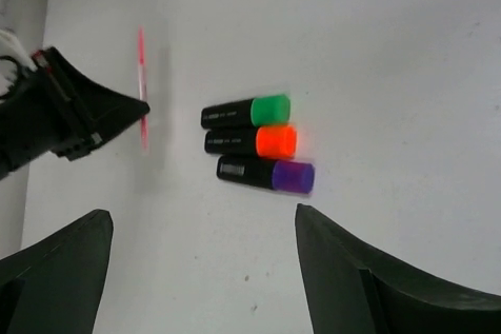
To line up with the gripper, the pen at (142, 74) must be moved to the right in this image.
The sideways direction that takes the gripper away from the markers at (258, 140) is left.
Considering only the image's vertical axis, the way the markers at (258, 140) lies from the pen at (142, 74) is down.
